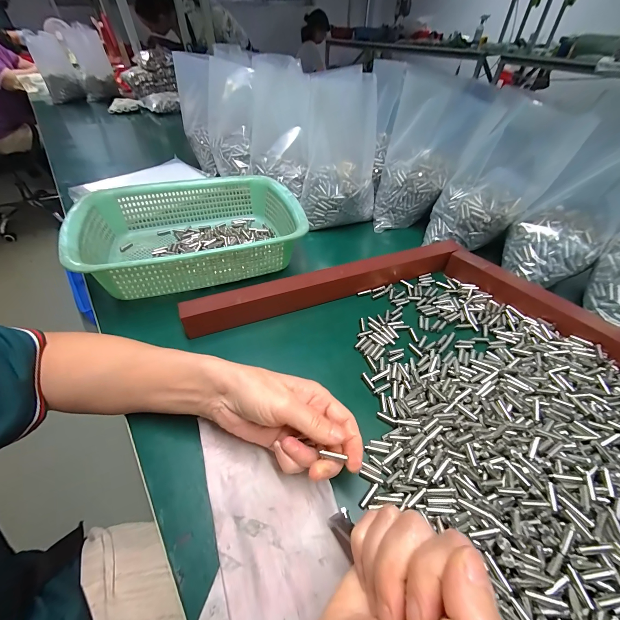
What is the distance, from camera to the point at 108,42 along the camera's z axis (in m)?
1.295

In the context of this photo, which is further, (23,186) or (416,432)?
(23,186)

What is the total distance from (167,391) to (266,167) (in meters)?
0.437

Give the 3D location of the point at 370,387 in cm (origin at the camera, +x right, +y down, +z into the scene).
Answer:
(6.3, 8.1, 29.7)

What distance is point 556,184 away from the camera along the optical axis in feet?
1.208

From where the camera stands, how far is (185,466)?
0.796ft

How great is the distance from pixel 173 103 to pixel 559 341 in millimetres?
1417

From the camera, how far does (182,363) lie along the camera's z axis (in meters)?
0.246

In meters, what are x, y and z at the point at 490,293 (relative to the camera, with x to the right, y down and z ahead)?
(0.246, -0.023, 0.389)

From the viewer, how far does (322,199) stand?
19.27 inches

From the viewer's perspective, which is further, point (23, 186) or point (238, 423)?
point (23, 186)

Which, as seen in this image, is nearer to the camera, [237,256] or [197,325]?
[197,325]

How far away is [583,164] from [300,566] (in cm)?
50.6

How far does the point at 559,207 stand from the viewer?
1.343 ft

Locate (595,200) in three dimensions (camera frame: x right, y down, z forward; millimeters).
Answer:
(332, -127, 333)

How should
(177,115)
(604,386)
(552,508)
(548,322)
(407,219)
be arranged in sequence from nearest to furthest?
1. (552,508)
2. (604,386)
3. (548,322)
4. (407,219)
5. (177,115)

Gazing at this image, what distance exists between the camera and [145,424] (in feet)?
0.864

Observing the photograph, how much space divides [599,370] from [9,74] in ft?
7.889

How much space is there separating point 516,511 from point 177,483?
26.1 cm

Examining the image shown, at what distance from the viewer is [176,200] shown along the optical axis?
0.482 meters

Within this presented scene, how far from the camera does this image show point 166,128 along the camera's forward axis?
3.887 ft

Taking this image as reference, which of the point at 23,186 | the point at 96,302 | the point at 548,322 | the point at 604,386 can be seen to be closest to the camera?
the point at 604,386

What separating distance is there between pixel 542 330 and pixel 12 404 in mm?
523
